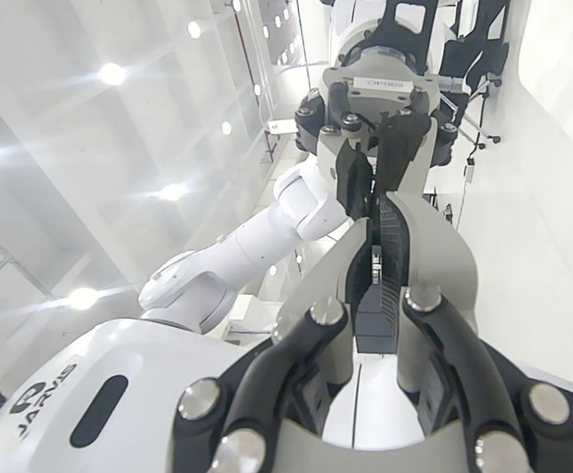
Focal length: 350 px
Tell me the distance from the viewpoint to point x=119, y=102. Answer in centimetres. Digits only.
543.3
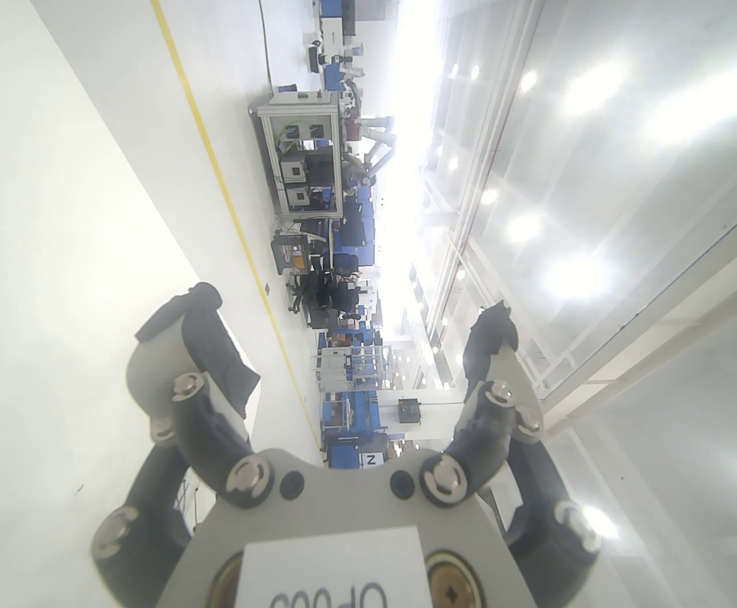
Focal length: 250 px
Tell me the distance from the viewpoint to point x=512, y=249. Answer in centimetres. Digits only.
546.8
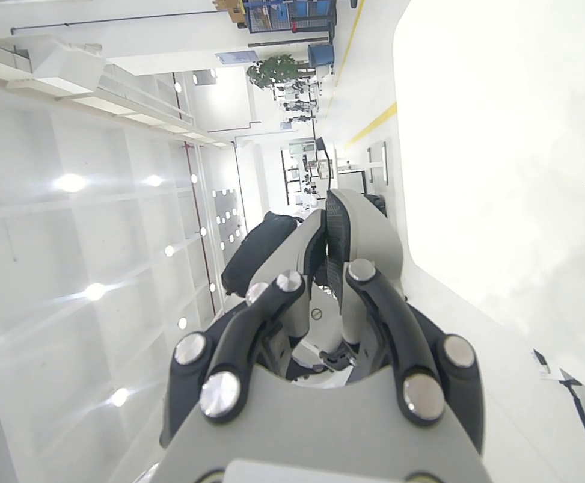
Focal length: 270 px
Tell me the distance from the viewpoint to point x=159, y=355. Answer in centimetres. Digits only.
620.6
